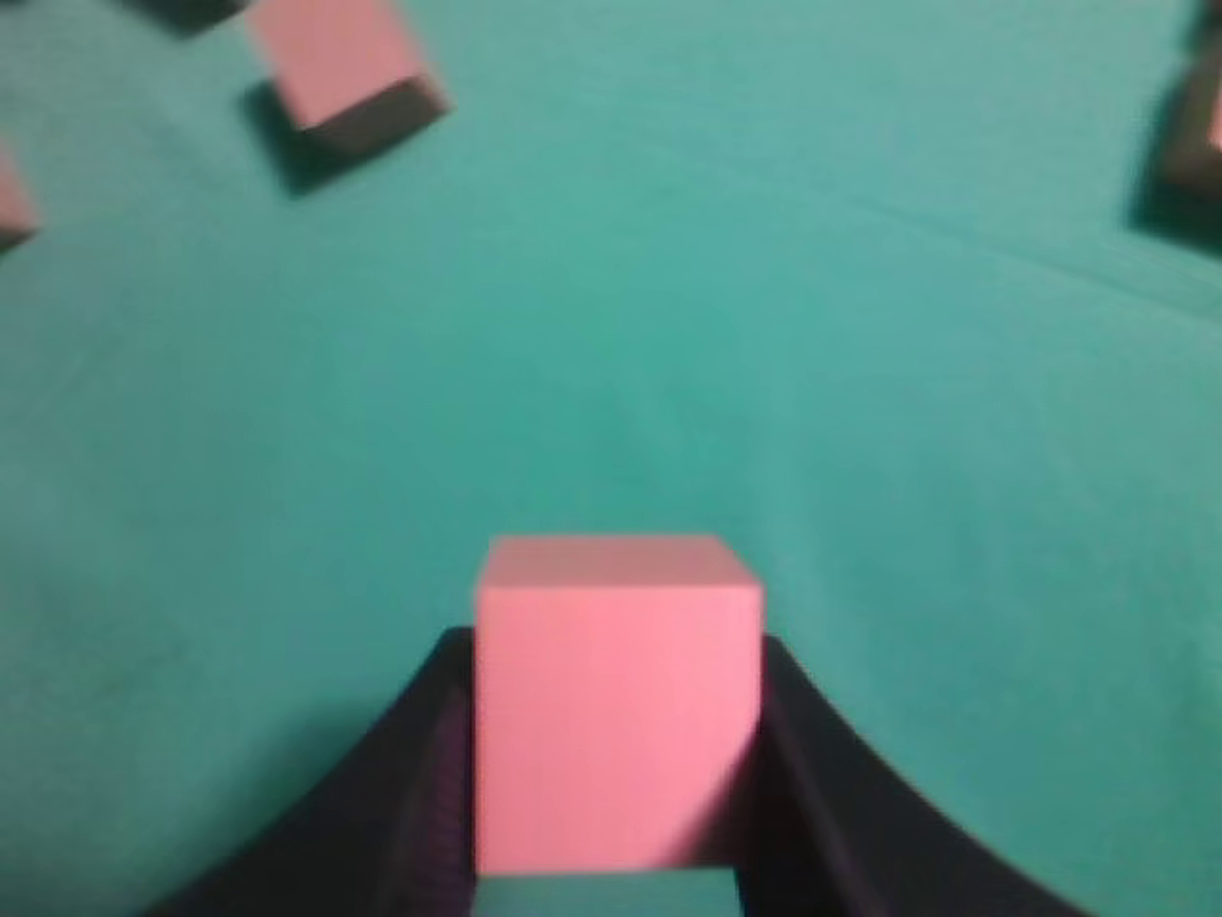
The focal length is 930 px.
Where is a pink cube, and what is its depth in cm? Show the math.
Location: (617, 644)
Edges: (476, 705), (758, 705)
Apparent span = 758 − 476 = 282 px
Physical span ≈ 2.9 cm
Depth = focal length × physical span ÷ apparent span = 930 × 2.9 ÷ 282 = 9.6 cm
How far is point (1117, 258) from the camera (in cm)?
23.5
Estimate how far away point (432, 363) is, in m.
0.247
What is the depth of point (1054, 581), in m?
0.239
